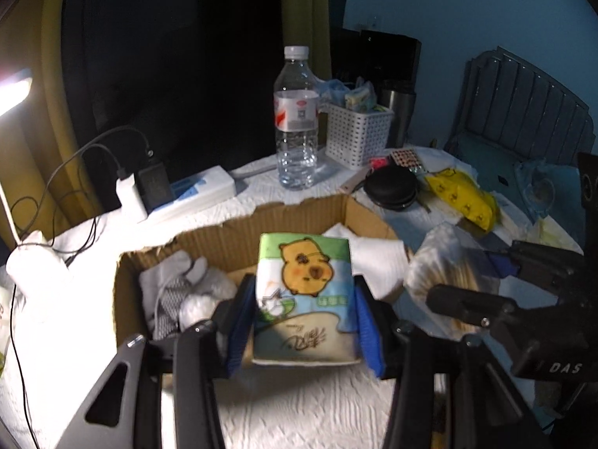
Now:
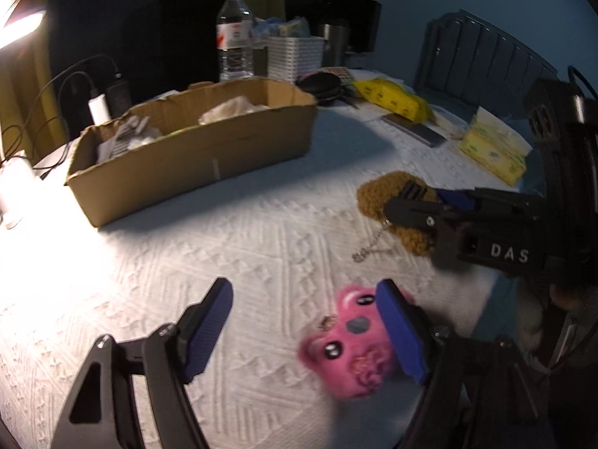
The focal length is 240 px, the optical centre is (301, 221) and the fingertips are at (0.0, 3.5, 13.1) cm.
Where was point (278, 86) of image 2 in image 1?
[360, 211]
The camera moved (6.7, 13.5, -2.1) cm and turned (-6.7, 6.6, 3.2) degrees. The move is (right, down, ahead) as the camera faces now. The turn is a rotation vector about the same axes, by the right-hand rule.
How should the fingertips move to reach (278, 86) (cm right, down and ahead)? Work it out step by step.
In image 1: (360, 211)
Lens distortion: too large to triangulate
Estimated depth: about 28.1 cm
Right of the camera: about -3.1 cm
Down from the camera: about -17.7 cm
Offset = (right, down, depth) - fingertips = (-3.1, -17.7, 28.1) - (0.0, 3.5, 13.1) = (-3.1, -21.2, 15.0) cm
Between the fingers? no
